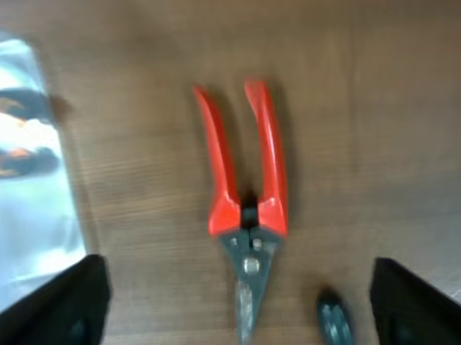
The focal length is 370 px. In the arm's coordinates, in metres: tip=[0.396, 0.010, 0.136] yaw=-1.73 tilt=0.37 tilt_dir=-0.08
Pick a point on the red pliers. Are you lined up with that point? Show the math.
Red pliers: at (248, 227)
Going straight down, the gripper lands at: (248, 177)
Gap right in the image ~ 0.000 m
Gap up in the image ~ -0.029 m
Image right, in the arm's axes = (cos(yaw), sin(yaw)) = (cos(-1.73), sin(-1.73)) = (-0.159, -0.987)
Image up, in the arm's axes = (-sin(yaw), cos(yaw)) = (0.987, -0.159)
Move = gap right * image right + gap up * image up = 0.000 * (-0.159, -0.987) + (-0.029) * (0.987, -0.159) = (-0.029, 0.005) m
Goal = tip + move = (0.396, 0.010) + (-0.029, 0.005) = (0.367, 0.015) m
Distance to move = sqrt((-0.029)**2 + 0.005**2) = 0.029 m
Lined up (within 0.02 m)? 0.029 >= 0.02, so no
